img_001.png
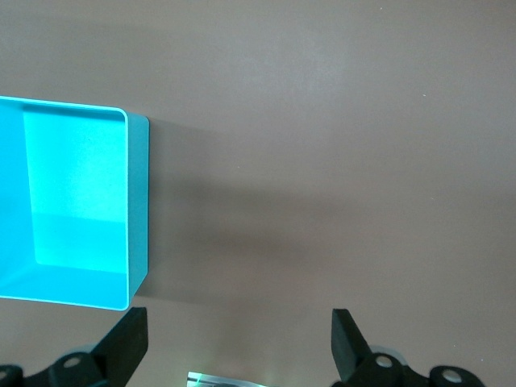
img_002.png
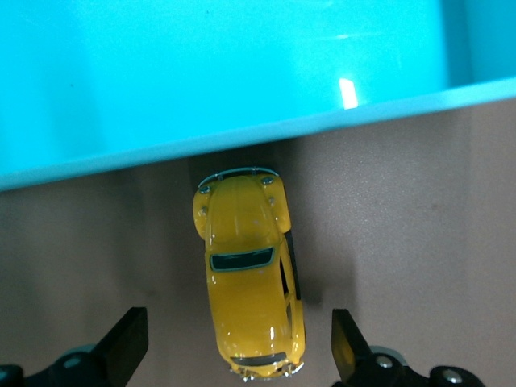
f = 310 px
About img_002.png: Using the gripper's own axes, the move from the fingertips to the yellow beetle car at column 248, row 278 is 0.5cm to the right, 2.8cm up and 2.4cm back.
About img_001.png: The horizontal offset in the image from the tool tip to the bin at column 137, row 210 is 19.4cm to the left.
